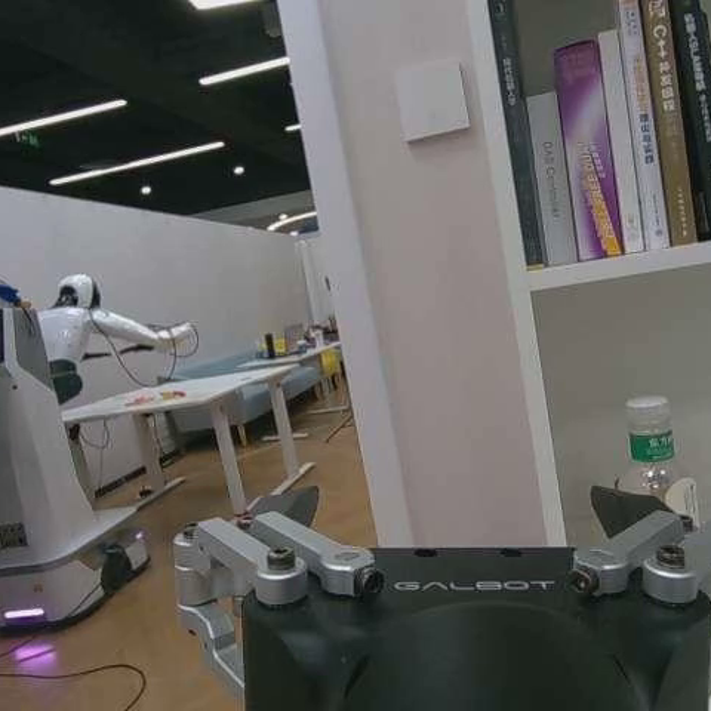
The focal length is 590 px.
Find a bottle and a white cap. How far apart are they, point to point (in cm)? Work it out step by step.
Bottle: at (655, 474), depth ≈ 55.7 cm
White cap: at (649, 411), depth ≈ 55.4 cm
Difference across the image ≈ 6.2 cm
Depth difference = 55.7 − 55.4 = 0.3 cm
Total distance = √(difference across the image² + depth difference²) = √(6.2² + 0.3²) = 6.2 cm
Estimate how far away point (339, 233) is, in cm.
79.3
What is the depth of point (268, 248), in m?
6.995
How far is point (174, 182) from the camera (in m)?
6.423
